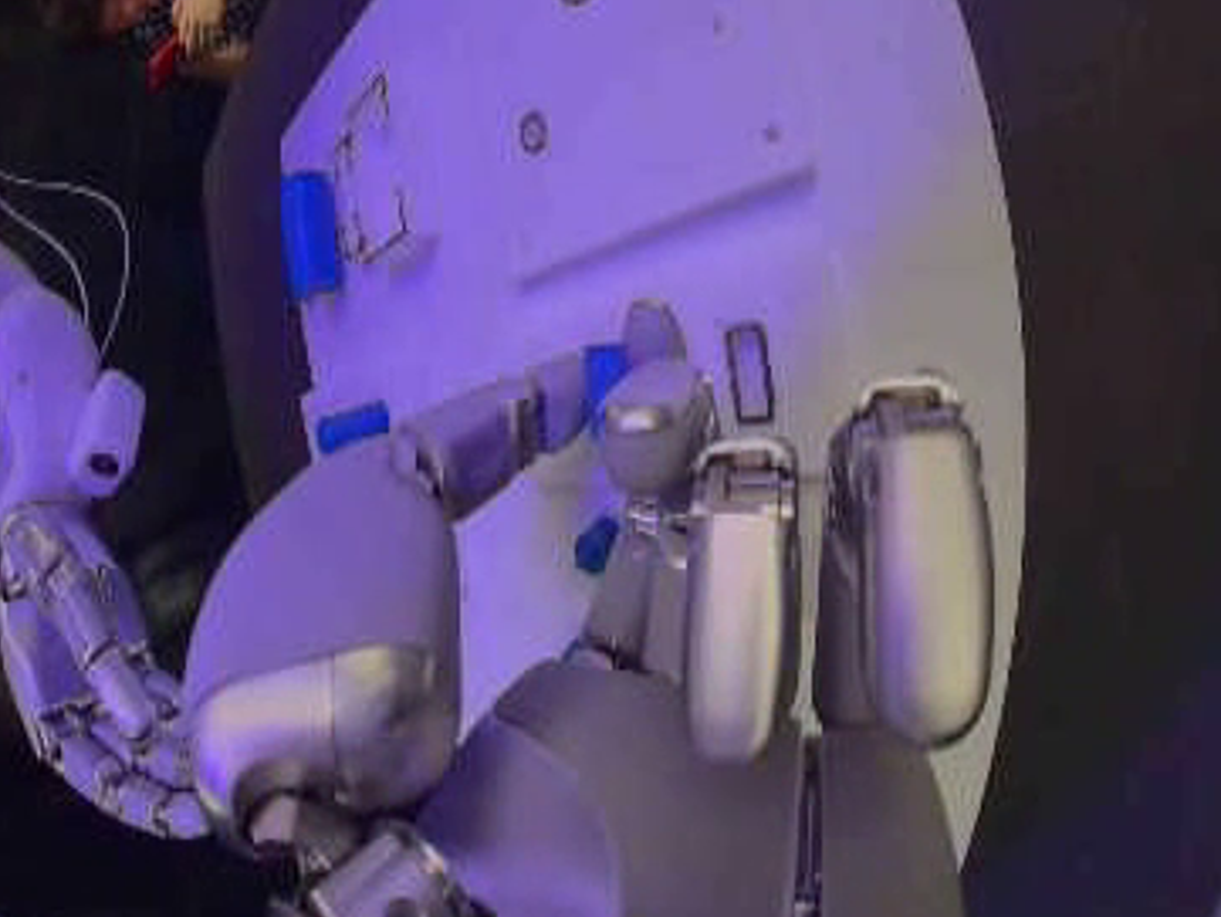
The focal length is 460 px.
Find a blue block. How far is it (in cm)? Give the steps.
Location: (306, 197)
Edge pixels: (303, 173), (316, 291)
Span in the image = √((316 − 303)² + (291 − 173)²) = 119 px
Real span ≈ 6.0 cm
Distance = focal length × real span ÷ span in the image = 460 × 6.0 ÷ 119 = 23.2 cm
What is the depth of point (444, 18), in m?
0.18
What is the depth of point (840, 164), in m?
0.10
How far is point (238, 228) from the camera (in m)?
0.42
